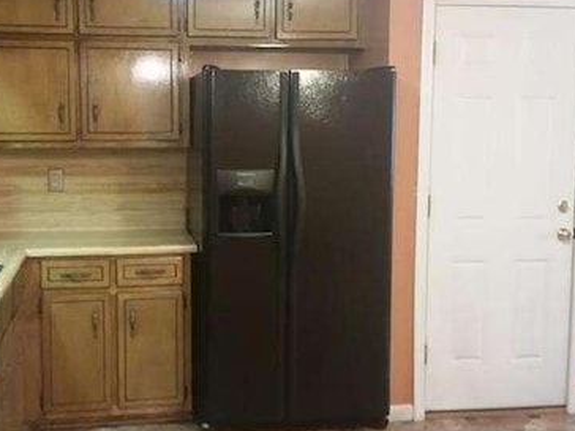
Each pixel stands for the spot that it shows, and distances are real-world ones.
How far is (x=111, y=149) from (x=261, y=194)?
3.30ft

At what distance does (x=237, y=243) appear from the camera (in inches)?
143

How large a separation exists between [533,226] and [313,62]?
1.39 meters

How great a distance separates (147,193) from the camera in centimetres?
434

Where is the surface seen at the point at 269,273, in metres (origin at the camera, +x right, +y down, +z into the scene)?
(-0.08, 0.26, 3.68)

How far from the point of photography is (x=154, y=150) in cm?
430

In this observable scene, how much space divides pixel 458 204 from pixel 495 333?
662mm

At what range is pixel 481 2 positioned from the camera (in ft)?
12.7

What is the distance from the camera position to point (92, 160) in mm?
4281

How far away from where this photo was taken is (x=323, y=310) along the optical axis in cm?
374

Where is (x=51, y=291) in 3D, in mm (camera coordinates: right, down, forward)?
(-1070, 344, 3660)

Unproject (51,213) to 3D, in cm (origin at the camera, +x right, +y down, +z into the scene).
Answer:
(-125, -1, 427)

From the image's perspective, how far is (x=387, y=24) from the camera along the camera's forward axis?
382cm

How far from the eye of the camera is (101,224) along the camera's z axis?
4.30 metres

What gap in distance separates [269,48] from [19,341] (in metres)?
1.91

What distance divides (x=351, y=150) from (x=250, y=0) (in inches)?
37.6

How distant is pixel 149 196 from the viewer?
4.34 meters

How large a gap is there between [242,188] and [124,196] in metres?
0.97
